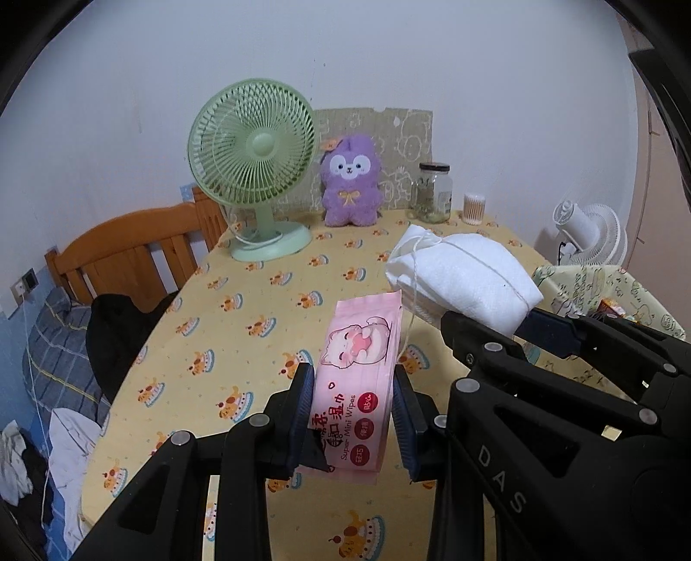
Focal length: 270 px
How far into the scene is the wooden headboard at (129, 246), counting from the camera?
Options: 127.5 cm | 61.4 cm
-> 61.4 cm
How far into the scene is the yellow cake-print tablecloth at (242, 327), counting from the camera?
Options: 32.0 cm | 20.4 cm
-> 32.0 cm
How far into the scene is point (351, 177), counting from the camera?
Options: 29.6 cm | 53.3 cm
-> 53.3 cm
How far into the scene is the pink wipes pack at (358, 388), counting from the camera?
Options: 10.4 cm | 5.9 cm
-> 10.4 cm
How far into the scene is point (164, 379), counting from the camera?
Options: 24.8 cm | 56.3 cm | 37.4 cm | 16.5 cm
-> 24.8 cm
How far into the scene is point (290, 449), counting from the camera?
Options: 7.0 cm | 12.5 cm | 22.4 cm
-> 7.0 cm
